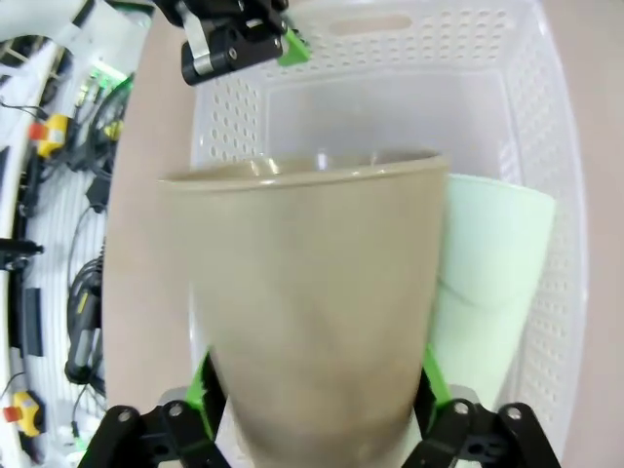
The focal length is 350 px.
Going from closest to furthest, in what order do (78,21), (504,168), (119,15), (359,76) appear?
(504,168) → (359,76) → (78,21) → (119,15)

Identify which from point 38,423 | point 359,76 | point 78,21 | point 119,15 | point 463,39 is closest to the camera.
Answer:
point 463,39

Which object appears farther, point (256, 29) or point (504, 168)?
point (504, 168)

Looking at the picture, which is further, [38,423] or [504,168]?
[38,423]

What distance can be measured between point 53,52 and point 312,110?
91.4 centimetres

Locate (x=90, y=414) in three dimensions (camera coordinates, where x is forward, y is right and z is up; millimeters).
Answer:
(499, -403, -303)

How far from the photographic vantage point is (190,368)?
0.935ft

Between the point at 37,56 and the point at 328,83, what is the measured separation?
1.012 m

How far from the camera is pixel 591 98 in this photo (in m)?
0.205

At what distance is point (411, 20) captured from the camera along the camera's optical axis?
0.176 meters

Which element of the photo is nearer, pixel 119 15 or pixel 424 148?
pixel 424 148

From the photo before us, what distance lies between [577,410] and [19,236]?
100.5 cm

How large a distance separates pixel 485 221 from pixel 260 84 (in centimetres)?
22.7

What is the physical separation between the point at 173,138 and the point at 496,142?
0.294 m

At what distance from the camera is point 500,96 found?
0.759 feet

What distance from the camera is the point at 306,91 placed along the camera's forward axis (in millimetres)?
284

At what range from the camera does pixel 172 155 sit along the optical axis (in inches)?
12.73

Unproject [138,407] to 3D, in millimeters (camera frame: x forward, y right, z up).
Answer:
(300, -175, -160)

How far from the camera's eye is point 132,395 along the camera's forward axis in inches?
11.98

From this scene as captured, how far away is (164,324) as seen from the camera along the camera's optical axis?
30.0 centimetres

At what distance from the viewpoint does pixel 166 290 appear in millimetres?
304

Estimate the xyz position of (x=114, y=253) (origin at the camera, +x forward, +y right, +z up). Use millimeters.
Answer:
(333, -209, -6)
